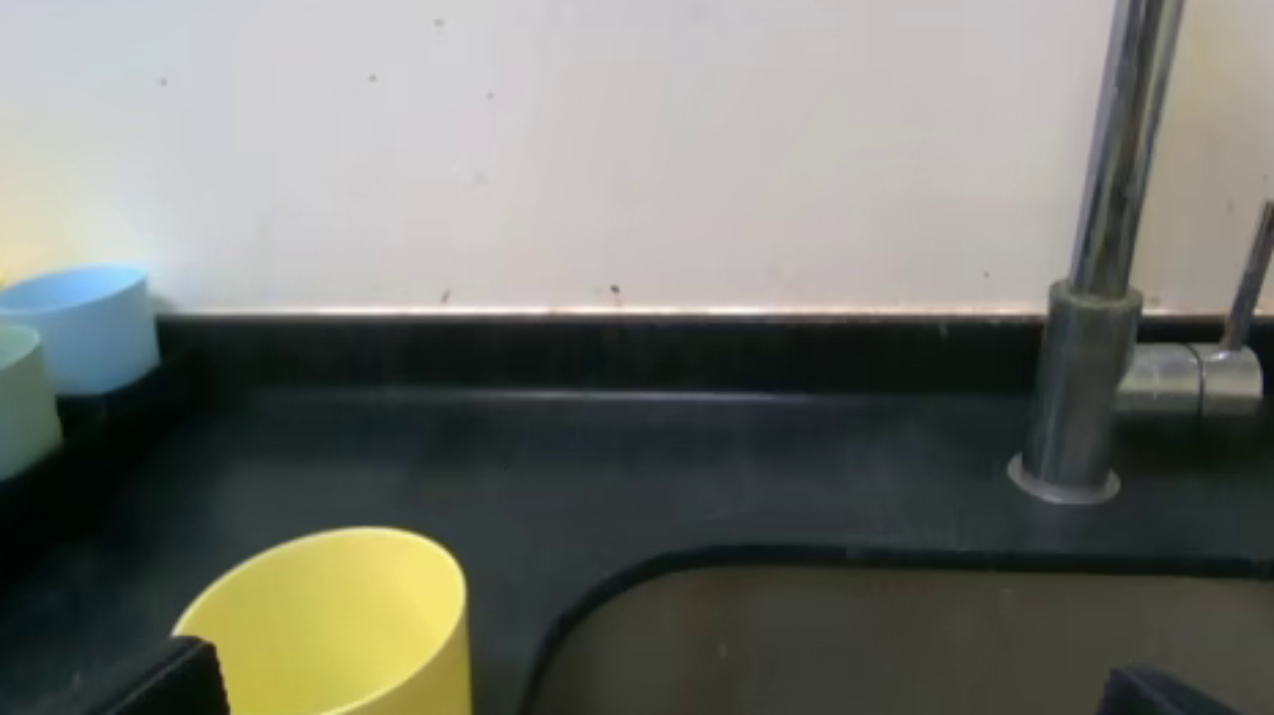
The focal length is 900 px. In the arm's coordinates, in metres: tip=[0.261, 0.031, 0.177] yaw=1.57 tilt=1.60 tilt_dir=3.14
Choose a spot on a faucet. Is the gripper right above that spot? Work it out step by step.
Faucet: at (1105, 217)
Spot straight below the gripper: below the image
Gap right in the image: about 0.167 m
Gap up in the image: about 0.277 m
Image right, in the arm's axes = (cos(yaw), sin(yaw)) = (cos(1.57), sin(1.57)) = (0.001, 1.000)
Image up, in the arm's axes = (-sin(yaw), cos(yaw)) = (-1.000, 0.001)
Move = gap right * image right + gap up * image up = 0.167 * (0.001, 1.000) + 0.277 * (-1.000, 0.001) = (-0.277, 0.167) m
New position = tip + move = (0.261, 0.031) + (-0.277, 0.167) = (-0.016, 0.198) m
Length of the move = sqrt((-0.277)^2 + 0.167^2) = 0.323 m
Lined up (within 0.02 m)? 0.323 >= 0.02, so no
